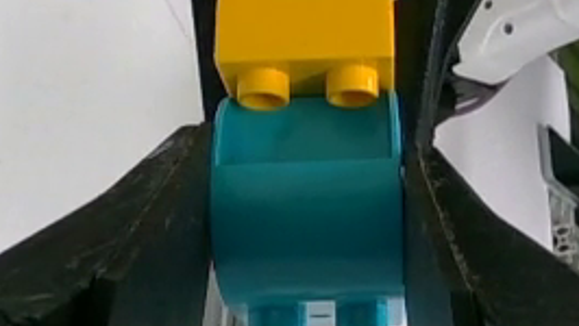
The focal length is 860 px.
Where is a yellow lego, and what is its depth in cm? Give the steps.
Position in the image: (301, 31)
Opposite edges: (215, 39), (392, 34)
Apparent span = √((392 - 215)² + (39 - 34)²) = 177 px
True span ≈ 3.0 cm
Distance = focal length · true span / apparent span = 860 · 3.0 / 177 = 14.6 cm
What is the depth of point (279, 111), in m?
0.15
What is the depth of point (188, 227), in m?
0.12
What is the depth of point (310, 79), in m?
0.15
